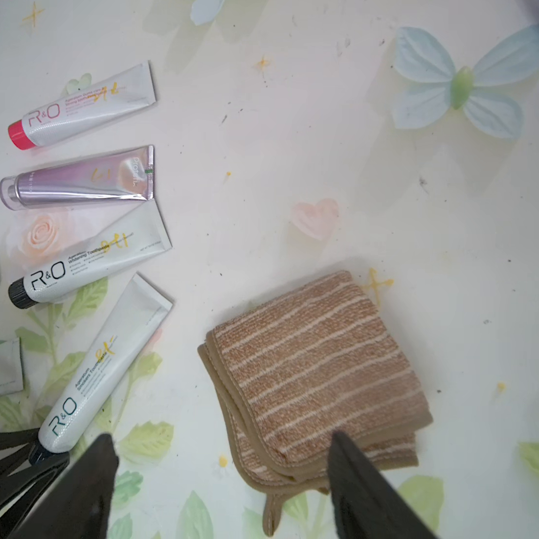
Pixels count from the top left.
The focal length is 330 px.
* **true length of the toothpaste tube at (120, 95):** 17 centimetres
* **distance camera to the toothpaste tube at (120, 95):** 34 centimetres
* **width (the toothpaste tube at (120, 95)):** 4 centimetres
